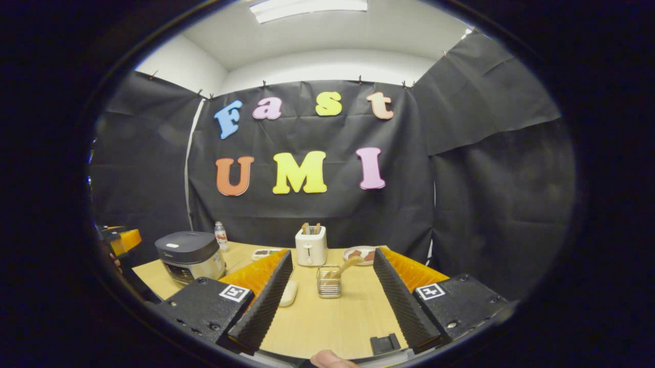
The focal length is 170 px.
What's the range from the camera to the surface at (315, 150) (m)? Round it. 1.09
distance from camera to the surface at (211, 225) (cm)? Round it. 100
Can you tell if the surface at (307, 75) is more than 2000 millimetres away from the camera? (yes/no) No
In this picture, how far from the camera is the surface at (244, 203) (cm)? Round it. 102
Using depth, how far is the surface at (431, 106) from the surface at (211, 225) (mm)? 1922
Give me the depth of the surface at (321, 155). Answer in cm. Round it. 108
